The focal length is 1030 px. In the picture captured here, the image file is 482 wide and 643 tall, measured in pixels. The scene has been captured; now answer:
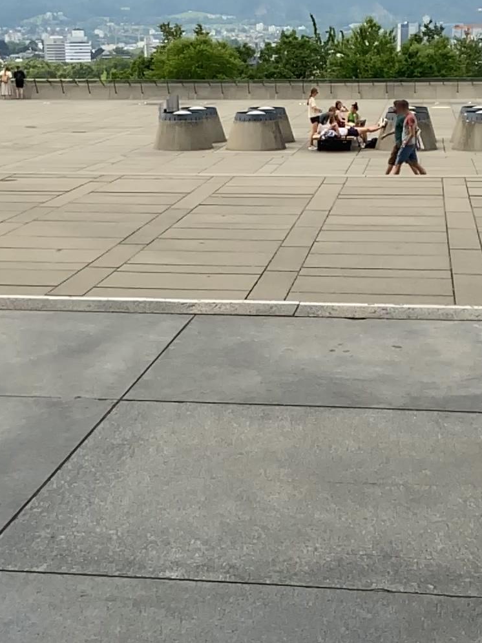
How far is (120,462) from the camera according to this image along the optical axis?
348 centimetres

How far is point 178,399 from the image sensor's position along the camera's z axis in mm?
4101

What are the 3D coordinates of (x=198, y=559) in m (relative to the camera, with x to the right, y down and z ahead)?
(-0.11, 0.64, 2.81)

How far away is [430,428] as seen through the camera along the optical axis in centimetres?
373

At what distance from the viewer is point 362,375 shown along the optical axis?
4.37 metres

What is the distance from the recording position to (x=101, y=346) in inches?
191

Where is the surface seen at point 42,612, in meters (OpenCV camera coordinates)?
(-0.48, 0.71, 2.56)

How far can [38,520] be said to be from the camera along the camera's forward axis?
305 centimetres

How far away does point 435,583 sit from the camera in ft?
8.70

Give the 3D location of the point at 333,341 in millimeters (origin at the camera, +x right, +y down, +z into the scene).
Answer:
(440, 96, 4893)

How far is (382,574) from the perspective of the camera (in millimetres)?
2707

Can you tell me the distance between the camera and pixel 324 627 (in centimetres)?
246
